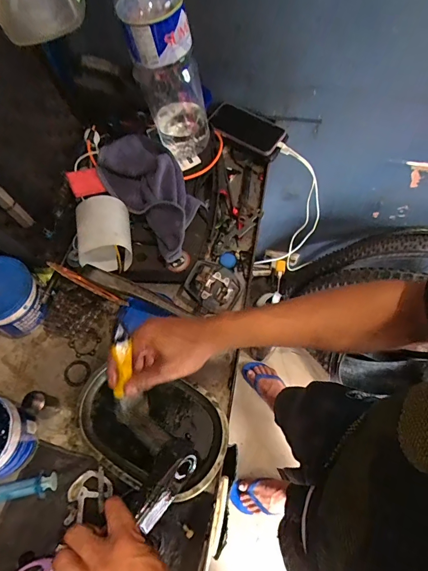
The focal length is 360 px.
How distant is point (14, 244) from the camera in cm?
54.2

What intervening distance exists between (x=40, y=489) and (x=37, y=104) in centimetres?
60.3

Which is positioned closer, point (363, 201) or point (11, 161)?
point (11, 161)

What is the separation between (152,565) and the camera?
1.151 feet

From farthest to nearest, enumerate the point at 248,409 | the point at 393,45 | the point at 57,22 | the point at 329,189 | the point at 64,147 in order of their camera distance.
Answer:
the point at 248,409
the point at 329,189
the point at 64,147
the point at 393,45
the point at 57,22

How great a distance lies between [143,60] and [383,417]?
21.64 inches

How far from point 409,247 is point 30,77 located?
950mm

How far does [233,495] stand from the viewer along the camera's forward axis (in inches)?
47.28

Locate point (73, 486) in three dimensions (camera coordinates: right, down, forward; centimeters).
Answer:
(-19.3, 27.6, 49.3)

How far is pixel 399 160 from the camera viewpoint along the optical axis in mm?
831

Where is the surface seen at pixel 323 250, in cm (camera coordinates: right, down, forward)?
(36.5, -11.8, 118.9)

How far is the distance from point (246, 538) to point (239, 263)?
0.981 meters

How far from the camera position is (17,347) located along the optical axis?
58.6cm

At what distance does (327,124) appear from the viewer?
776 mm

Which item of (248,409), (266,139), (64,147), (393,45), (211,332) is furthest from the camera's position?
(248,409)

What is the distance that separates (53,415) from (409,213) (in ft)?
3.198

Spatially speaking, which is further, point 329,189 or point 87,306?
point 329,189

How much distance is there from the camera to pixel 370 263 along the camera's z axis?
3.339 ft

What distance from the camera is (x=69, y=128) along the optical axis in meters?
0.692

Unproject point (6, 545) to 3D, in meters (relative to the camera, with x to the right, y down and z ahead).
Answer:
(-0.274, 0.343, 0.473)

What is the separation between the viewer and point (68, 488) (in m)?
0.492

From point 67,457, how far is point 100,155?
20.01 inches

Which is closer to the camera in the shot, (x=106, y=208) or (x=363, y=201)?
(x=106, y=208)
